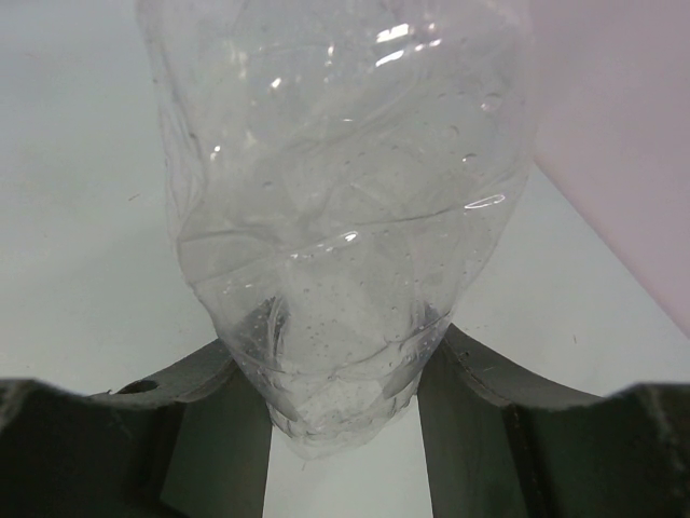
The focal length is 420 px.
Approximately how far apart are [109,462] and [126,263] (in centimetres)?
30.0

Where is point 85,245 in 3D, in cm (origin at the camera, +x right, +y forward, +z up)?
(-19.4, 30.6, 1.2)

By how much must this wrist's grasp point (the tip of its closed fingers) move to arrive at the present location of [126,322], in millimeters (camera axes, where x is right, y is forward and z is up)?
(-157, 148, -26)

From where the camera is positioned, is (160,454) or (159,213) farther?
(159,213)

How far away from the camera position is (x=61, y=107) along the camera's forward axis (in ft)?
1.117

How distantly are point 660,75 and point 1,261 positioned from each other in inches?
24.68

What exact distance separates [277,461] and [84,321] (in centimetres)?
16.6

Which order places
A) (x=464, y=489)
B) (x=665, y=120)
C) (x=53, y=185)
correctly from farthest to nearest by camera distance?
(x=665, y=120)
(x=53, y=185)
(x=464, y=489)

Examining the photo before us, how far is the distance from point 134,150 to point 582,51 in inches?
19.44

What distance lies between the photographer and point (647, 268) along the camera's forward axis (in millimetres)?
563

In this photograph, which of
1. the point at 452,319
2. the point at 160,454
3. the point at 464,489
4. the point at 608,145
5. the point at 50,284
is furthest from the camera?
the point at 608,145

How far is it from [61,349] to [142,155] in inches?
6.56

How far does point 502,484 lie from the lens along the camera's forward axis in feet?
0.212

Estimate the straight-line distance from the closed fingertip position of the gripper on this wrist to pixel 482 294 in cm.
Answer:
32.9

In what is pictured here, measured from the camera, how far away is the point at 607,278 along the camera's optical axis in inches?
21.48

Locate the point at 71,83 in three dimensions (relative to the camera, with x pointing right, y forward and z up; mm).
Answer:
(-235, 352, 150)

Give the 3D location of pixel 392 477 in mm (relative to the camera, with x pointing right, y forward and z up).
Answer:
(34, 330, -169)

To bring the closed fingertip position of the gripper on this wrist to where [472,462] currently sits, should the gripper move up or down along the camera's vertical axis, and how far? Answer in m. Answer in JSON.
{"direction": "down", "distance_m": 0.018}

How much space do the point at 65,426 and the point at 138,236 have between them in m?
0.317

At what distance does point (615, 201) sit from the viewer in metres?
0.546

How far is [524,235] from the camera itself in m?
0.512

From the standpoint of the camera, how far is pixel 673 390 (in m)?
0.035

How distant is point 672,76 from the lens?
44.4 centimetres

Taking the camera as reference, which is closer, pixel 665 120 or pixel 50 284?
pixel 50 284

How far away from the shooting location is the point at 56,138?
328 mm

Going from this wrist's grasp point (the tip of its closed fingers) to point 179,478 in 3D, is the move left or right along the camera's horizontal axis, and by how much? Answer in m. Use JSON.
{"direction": "left", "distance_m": 0.025}

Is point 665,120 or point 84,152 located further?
point 665,120
